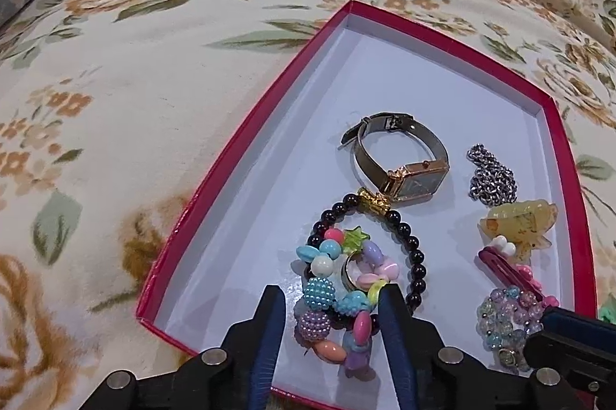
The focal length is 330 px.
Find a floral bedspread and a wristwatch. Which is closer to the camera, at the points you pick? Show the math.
Floral bedspread: pixel (98, 110), depth ≈ 19.5 cm
Wristwatch: pixel (416, 180), depth ≈ 17.2 cm
Depths: 17.2 < 19.5
Closer to the camera: wristwatch
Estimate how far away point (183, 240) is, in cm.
12.3
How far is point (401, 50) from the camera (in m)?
0.270
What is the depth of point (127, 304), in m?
0.142
